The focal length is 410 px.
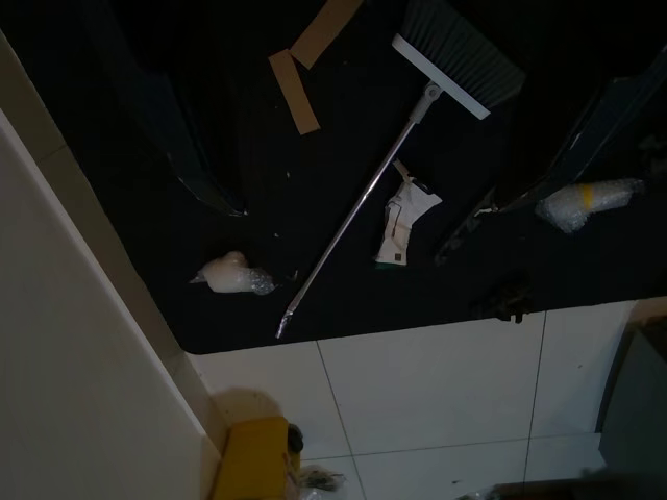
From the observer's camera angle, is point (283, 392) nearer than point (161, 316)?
No

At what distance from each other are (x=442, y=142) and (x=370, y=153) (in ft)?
0.345

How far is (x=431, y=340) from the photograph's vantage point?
2.754 feet

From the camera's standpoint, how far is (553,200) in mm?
612

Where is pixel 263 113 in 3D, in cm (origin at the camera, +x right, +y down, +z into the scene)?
(-9.9, -19.9, 58.2)

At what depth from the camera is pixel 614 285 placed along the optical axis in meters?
0.748

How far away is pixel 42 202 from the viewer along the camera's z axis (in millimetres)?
610

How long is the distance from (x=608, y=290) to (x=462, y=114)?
45.5 cm

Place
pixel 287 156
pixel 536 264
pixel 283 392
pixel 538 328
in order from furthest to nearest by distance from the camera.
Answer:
pixel 283 392, pixel 538 328, pixel 536 264, pixel 287 156

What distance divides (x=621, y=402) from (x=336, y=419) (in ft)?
2.027

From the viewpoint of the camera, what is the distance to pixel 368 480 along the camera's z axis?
114.2 cm

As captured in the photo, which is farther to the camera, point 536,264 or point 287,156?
point 536,264

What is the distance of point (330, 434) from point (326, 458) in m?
0.107

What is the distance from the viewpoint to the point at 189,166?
8.1 centimetres

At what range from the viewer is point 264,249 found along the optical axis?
0.708 meters

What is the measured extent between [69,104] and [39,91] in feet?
0.131

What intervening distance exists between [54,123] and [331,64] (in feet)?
1.422

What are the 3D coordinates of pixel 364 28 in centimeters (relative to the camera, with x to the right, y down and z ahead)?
(3.9, -28.7, 52.3)

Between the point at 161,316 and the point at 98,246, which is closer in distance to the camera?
the point at 98,246

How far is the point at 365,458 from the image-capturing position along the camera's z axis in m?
1.080

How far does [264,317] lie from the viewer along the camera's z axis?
2.633ft

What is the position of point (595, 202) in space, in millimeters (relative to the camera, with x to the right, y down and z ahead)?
(383, -75, 599)

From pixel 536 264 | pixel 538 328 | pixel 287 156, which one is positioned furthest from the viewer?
pixel 538 328
